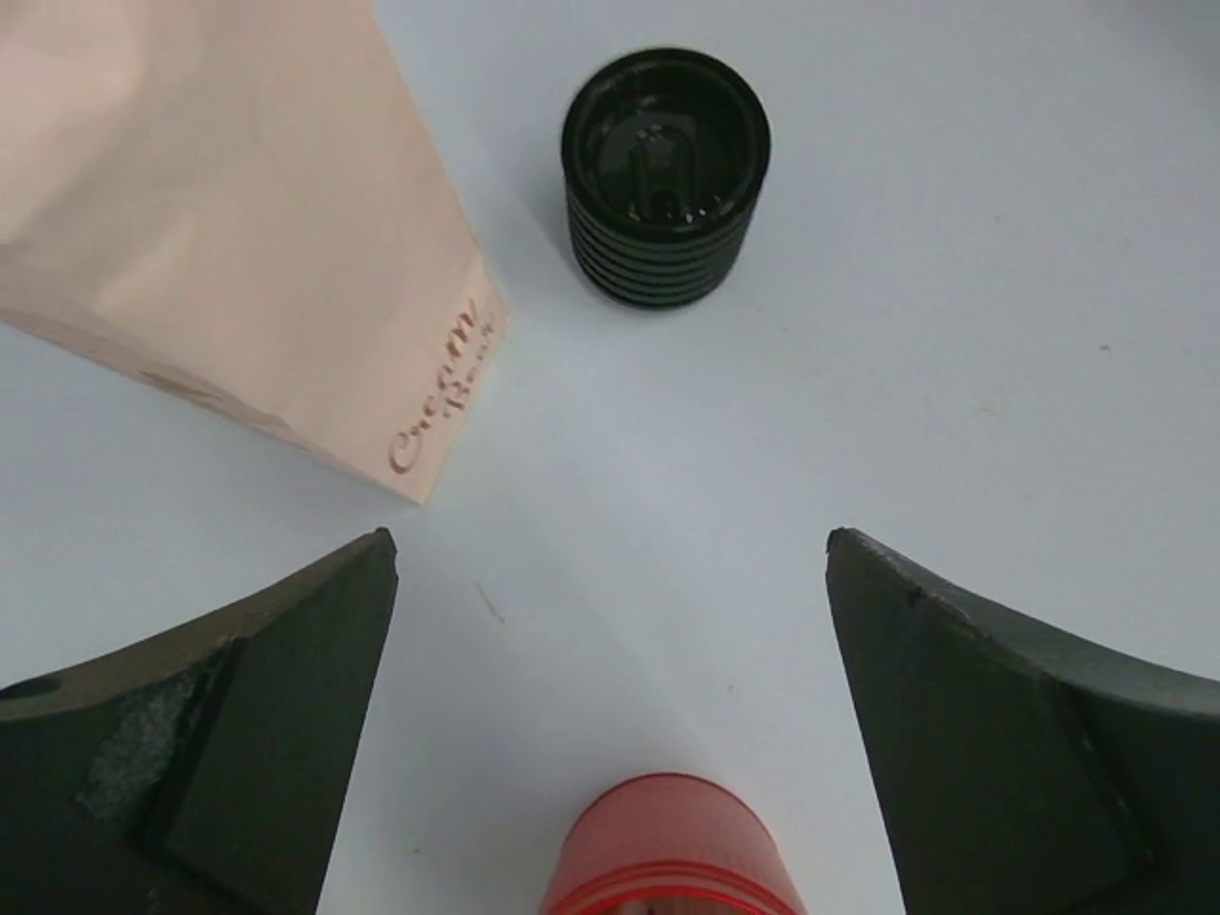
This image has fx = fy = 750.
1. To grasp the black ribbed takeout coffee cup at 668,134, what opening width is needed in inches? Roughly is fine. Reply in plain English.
In reality, the black ribbed takeout coffee cup at 668,134 is 3 inches wide.
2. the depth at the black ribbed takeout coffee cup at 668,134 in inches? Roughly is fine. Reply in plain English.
From the viewpoint of this photo, the black ribbed takeout coffee cup at 668,134 is 13 inches away.
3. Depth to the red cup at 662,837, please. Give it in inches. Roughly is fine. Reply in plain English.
The red cup at 662,837 has a depth from the camera of 10 inches.
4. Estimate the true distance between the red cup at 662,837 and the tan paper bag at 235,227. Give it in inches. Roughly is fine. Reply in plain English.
In the real scene, the red cup at 662,837 and the tan paper bag at 235,227 are separated by 9 inches, point to point.
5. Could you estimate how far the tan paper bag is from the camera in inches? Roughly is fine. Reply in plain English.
The estimated depth of the tan paper bag from the camera is 7 inches.
